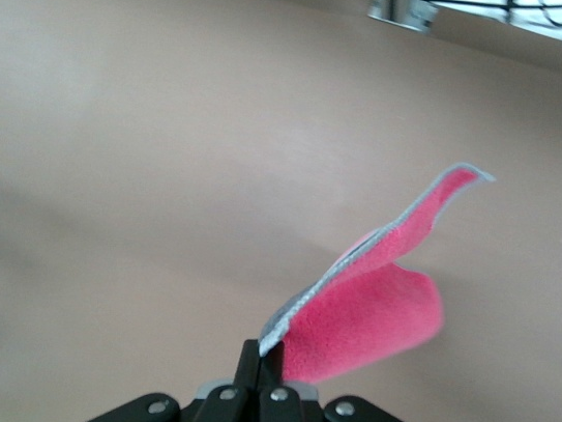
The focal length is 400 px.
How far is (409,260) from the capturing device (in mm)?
524

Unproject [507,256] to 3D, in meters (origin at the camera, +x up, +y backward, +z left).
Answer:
(-0.058, -0.493, -0.286)

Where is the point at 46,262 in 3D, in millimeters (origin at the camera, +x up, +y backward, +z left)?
(-86, -666, 388)

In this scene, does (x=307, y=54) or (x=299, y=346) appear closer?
(x=299, y=346)

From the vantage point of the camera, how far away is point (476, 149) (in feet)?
1.69

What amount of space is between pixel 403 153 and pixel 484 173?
0.346 feet

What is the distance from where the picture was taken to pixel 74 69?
2.239 feet

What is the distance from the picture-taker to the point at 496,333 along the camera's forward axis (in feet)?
1.61

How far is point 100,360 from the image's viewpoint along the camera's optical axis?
2.057 ft

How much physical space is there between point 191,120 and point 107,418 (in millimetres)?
558

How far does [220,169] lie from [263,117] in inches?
3.91

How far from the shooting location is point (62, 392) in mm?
640

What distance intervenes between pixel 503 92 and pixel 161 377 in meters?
0.62

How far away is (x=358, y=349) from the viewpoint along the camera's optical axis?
9.23 inches

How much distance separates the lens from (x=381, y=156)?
21.51 inches

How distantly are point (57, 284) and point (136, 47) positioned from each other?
1.333 feet

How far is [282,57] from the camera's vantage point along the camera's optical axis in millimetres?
593

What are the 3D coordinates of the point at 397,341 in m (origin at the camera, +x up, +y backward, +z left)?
(-0.095, -0.286, -0.085)

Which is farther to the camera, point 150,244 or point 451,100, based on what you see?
point 150,244

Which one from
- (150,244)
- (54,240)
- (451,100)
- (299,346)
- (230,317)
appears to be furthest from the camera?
(54,240)

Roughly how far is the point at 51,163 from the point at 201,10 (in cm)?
35.3

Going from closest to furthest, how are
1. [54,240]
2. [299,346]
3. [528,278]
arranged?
[299,346]
[528,278]
[54,240]

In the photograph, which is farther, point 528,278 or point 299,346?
point 528,278
